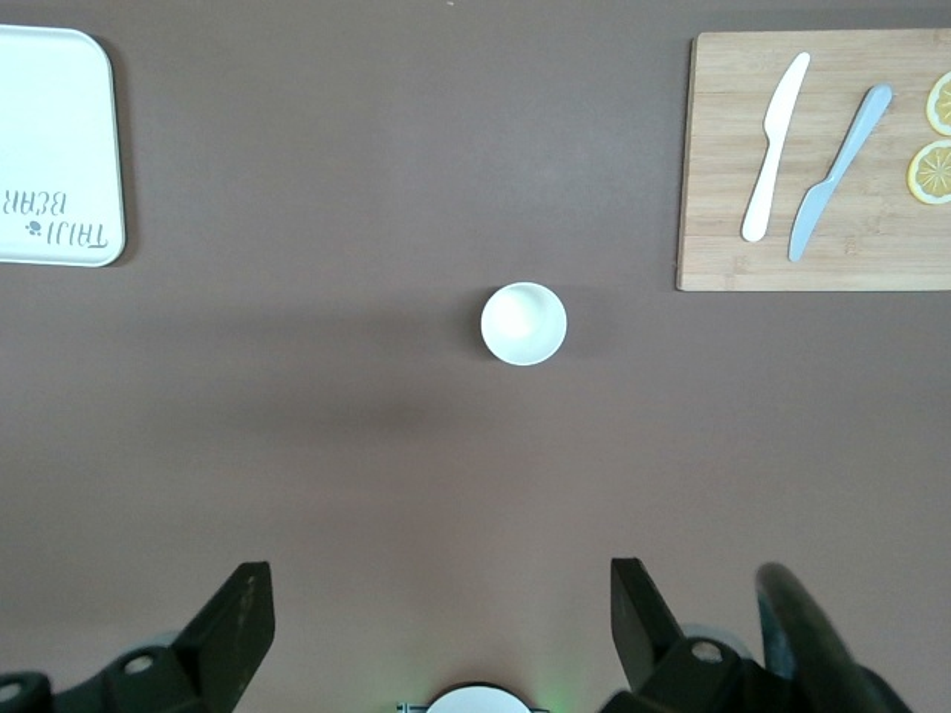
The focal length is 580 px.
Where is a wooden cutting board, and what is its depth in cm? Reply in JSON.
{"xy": [713, 164], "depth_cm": 55.2}
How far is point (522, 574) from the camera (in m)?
0.664
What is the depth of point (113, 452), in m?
0.636
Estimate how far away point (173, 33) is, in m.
0.542
